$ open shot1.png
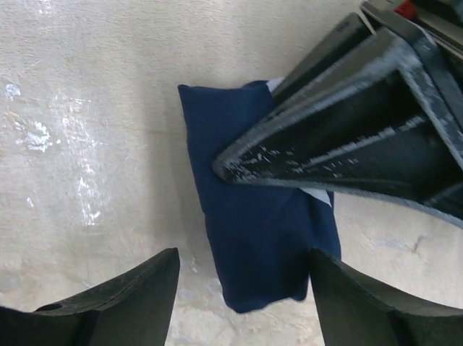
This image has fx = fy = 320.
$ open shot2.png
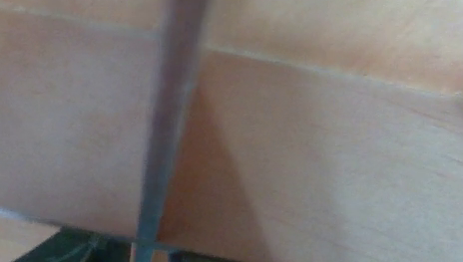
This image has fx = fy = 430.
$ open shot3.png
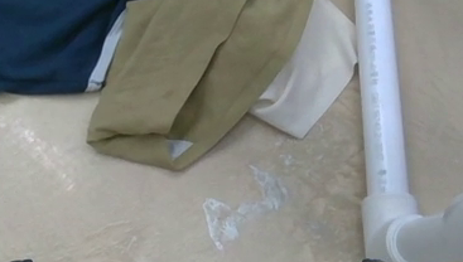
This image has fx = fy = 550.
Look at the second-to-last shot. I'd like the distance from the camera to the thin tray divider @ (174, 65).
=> 8.1 centimetres
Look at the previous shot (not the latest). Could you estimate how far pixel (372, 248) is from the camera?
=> 8.1 centimetres
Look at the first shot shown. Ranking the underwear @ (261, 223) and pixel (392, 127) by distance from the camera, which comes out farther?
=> the underwear @ (261, 223)
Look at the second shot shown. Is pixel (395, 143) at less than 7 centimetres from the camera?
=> no
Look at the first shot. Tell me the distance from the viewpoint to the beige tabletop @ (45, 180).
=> 14.8 centimetres
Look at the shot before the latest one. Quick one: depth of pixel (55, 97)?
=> 7.7 centimetres
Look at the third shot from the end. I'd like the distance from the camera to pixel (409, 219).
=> 18.7 centimetres
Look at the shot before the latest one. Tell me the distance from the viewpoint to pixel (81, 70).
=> 8.0 centimetres
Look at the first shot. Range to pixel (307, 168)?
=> 12.5 centimetres
